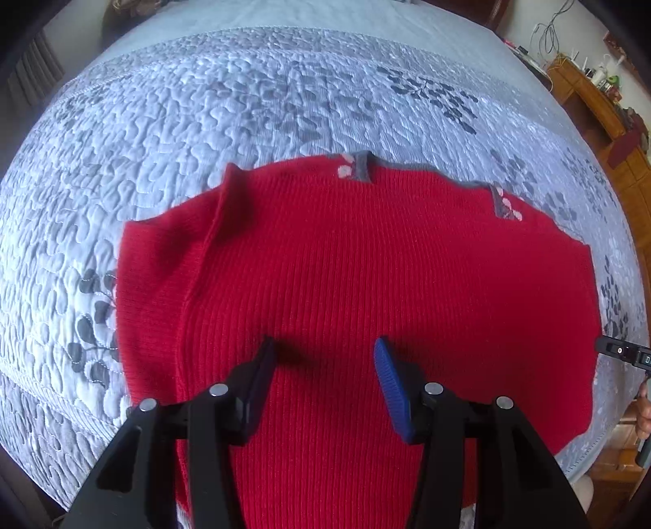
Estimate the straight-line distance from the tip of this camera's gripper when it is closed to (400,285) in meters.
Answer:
0.056

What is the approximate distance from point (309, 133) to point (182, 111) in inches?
5.95

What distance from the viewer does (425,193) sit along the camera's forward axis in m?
0.193

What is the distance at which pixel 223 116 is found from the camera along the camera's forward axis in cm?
20.3

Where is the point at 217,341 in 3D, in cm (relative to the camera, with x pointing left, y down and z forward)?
(5.4, 3.3, 11.7)

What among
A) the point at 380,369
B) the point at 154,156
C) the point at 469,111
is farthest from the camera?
the point at 469,111

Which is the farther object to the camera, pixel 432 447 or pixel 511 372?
pixel 511 372

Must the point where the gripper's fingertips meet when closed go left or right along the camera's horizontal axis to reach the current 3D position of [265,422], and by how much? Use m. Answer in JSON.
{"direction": "left", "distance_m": 0.030}

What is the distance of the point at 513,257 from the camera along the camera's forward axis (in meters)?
0.173

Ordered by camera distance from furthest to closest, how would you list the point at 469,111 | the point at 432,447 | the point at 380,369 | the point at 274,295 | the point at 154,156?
the point at 469,111, the point at 154,156, the point at 274,295, the point at 380,369, the point at 432,447

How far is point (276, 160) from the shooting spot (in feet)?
0.626

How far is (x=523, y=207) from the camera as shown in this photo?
0.683ft

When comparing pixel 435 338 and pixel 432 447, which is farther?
pixel 435 338

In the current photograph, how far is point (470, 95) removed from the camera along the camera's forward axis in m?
0.292

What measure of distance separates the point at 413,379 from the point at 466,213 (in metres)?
0.168

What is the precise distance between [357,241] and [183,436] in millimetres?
138

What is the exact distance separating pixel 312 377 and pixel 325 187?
0.129 meters

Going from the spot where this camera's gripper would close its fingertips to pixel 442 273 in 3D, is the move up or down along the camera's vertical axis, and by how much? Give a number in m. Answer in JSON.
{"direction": "up", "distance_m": 0.038}

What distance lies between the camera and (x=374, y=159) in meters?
0.199

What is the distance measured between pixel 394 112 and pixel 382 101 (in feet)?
0.083

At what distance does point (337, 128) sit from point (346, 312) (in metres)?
0.189

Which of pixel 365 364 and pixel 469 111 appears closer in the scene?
pixel 365 364

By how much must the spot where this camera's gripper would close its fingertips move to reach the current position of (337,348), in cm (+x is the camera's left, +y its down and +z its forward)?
(-0.7, 0.2, -0.3)

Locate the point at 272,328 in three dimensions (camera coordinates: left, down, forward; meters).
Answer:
(0.027, 0.027, 0.125)

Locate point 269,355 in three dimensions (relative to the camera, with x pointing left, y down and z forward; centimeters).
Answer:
(2.5, 3.5, 10.7)

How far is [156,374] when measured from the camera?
108mm

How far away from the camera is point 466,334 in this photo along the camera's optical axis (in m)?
0.138
